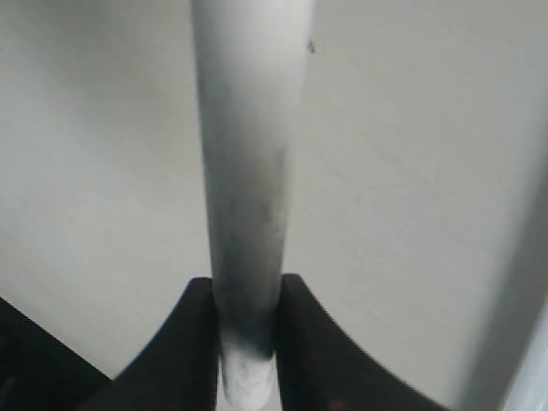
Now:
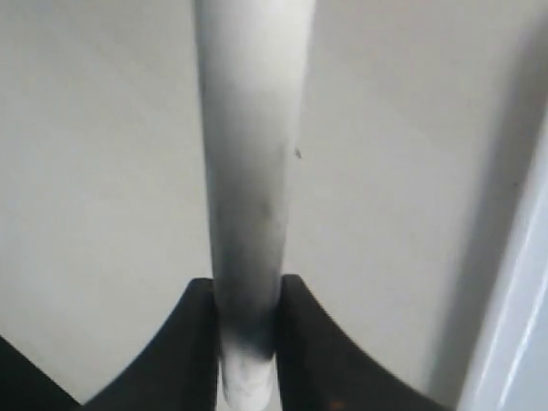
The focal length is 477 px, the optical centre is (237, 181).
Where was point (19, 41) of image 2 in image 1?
out of view
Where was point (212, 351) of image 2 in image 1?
on the gripper
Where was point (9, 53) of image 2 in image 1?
out of view
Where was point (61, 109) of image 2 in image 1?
[8, 13]
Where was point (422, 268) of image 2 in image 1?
[478, 189]
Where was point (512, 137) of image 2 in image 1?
out of view
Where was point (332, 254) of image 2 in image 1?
[357, 177]
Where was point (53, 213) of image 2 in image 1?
[20, 147]
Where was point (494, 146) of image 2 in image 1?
out of view
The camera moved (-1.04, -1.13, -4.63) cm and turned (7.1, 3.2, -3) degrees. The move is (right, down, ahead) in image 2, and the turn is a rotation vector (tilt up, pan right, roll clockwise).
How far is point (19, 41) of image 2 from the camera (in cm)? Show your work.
Same point in image 1: out of view, so can't triangulate
Depth by eye ~ 23.3 cm
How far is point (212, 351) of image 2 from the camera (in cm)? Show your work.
Same point in image 1: it moves with the camera, so can't triangulate
Depth by eye ~ 9.9 cm
